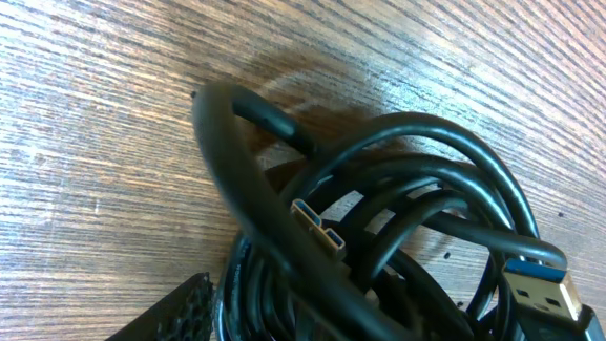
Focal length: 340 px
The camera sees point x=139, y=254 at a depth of 9.6 centimetres.
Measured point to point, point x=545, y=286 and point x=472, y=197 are 3.6 centimetres apart.
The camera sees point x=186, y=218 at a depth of 9.6 centimetres.
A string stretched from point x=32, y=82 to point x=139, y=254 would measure 5.0 centimetres.
